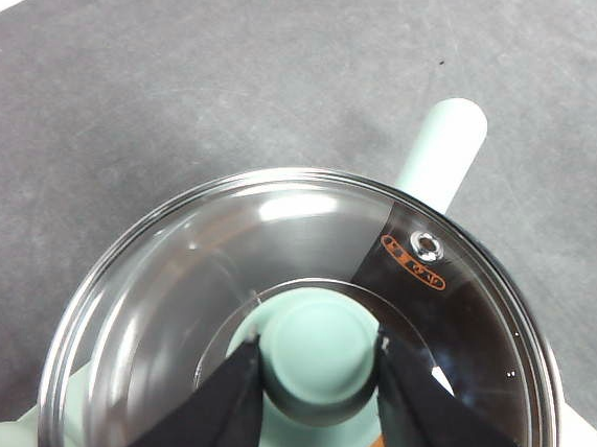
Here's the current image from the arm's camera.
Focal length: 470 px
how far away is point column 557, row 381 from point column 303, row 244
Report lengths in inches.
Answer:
4.1 in
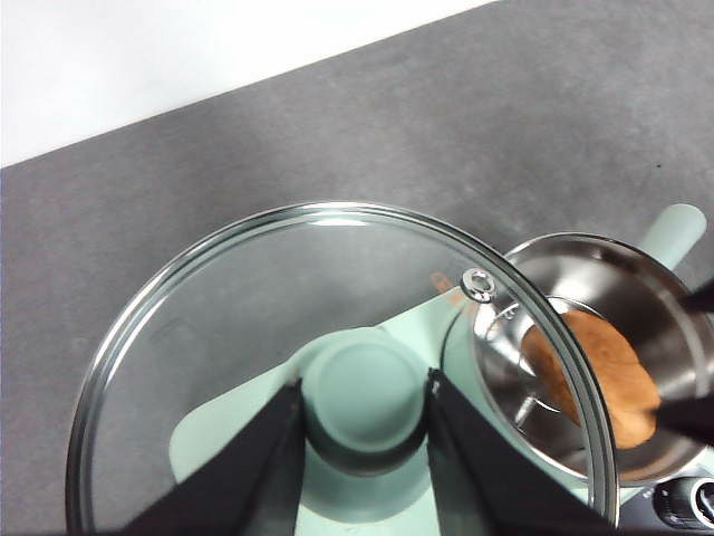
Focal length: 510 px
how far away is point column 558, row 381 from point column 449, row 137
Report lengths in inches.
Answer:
12.3 in
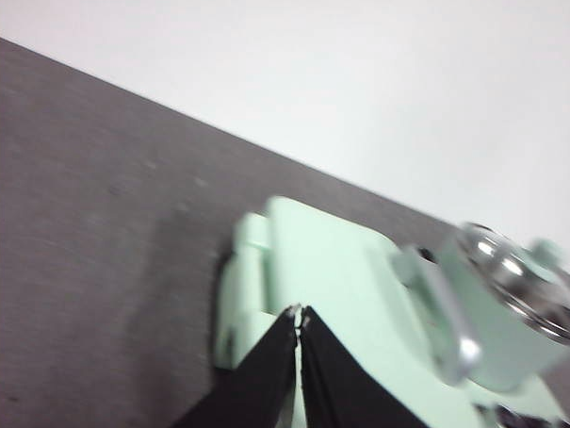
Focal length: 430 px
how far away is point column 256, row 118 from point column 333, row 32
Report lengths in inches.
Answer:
7.1 in
